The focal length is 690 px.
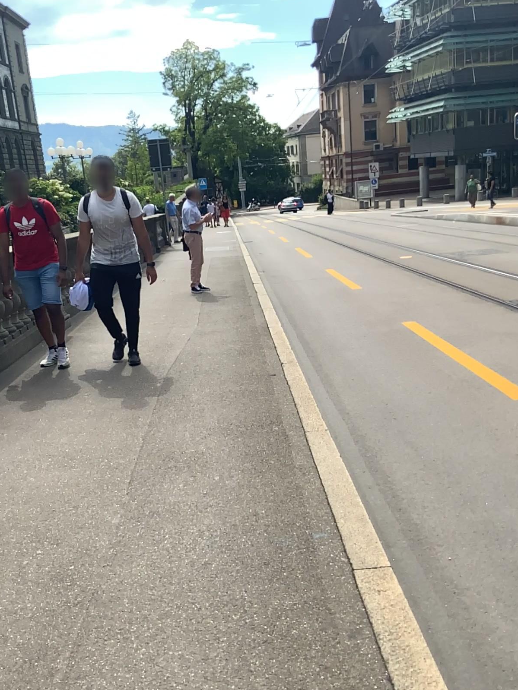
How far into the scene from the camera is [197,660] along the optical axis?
2234mm

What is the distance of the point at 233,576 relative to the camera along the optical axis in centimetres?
276

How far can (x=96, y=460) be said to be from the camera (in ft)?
13.7

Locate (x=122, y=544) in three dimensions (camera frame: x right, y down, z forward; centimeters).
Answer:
(-61, 90, 307)

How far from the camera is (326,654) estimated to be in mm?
2233

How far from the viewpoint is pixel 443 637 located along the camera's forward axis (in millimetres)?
2411

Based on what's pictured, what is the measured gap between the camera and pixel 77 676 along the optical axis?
7.13 feet

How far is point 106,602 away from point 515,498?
212cm

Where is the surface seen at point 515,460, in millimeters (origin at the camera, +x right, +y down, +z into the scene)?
(1510, 684, 4100)

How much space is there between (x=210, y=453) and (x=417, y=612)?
186cm

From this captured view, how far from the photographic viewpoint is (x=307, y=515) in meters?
3.28

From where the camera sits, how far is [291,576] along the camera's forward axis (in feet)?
8.96

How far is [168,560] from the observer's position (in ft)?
9.55

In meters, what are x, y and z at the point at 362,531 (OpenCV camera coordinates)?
(0.46, 0.83, 3.07)

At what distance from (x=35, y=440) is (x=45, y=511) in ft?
4.07

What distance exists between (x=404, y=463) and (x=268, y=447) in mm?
818
